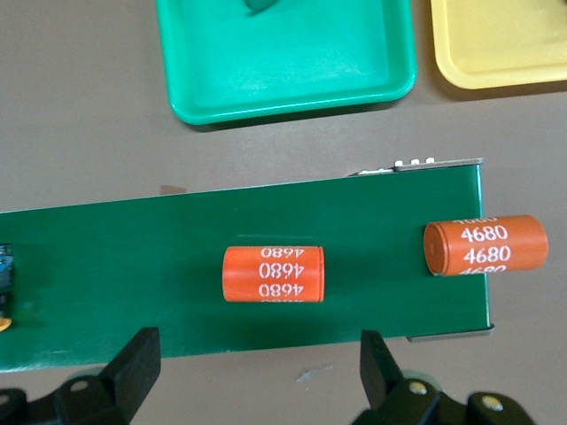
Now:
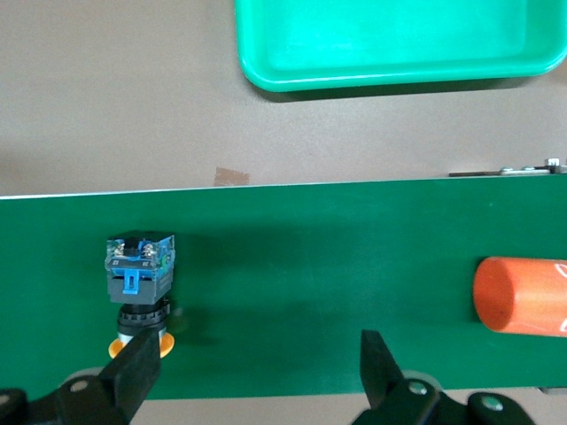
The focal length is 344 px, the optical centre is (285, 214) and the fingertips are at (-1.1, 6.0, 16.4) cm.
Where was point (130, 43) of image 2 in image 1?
[91, 95]
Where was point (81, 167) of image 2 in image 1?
[58, 190]
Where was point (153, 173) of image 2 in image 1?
[112, 192]
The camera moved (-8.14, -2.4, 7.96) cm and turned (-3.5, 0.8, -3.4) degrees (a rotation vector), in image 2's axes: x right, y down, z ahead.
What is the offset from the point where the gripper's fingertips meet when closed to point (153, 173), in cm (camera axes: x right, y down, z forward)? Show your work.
In image 1: (112, 192)
Lens distortion: small
With the camera's turn undone = (112, 192) rotated by (3.5, -0.8, 3.4) degrees = (107, 160)
Disparity in x = 107 - 153 = -46 px
Pixels from centre = 107 - 285 = -178 px
Depth = (focal length * move right - pixels from centre * move ahead) / disparity = (344 * (-8.14) - (-178) * 7.96) / (-46) = (-2800.16 - (-1416.88)) / (-46) = -1383.28 / (-46) = 30.1 cm
Right of the camera = (x - centre x) * depth / focal length = (153 - 285) * 30.1 / 344 = -11.6 cm
Down from the camera = (y - centre y) * depth / focal length = (173 - 214) * 30.1 / 344 = -3.6 cm
From the fingertips = (right, down, depth) - fingertips = (-11.6, -3.6, 30.1) - (-1.1, 6.0, 16.4) = (-10.5, -9.6, 13.7) cm
Between the fingers? no
